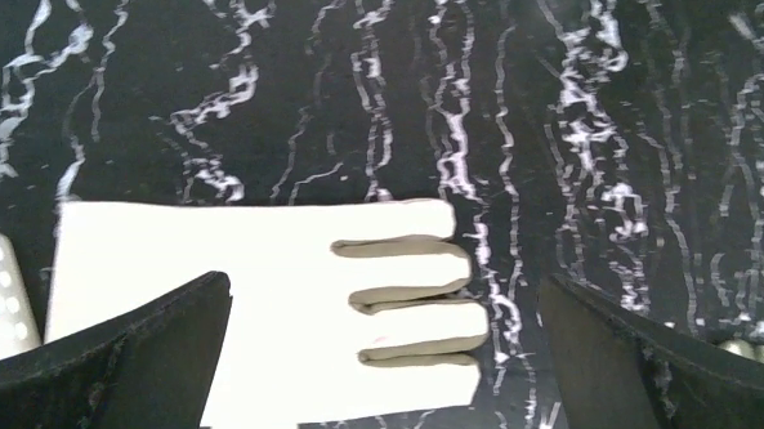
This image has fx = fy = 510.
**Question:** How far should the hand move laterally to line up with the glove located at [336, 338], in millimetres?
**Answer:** Left by 29 millimetres.

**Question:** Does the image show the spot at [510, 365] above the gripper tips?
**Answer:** No.

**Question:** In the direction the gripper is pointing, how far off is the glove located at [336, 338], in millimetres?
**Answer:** Around 62 millimetres.

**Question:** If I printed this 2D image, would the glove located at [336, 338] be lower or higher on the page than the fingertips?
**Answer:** Lower.

